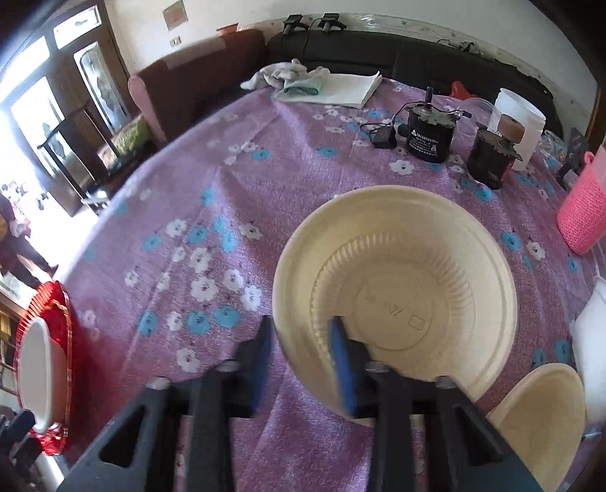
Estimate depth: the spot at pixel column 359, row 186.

Roughly 21.3 cm

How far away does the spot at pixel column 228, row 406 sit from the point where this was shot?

Roughly 6.1 cm

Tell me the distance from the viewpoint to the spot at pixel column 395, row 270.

Roughly 16.2 cm

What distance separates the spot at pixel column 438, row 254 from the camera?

Roughly 14.8 cm

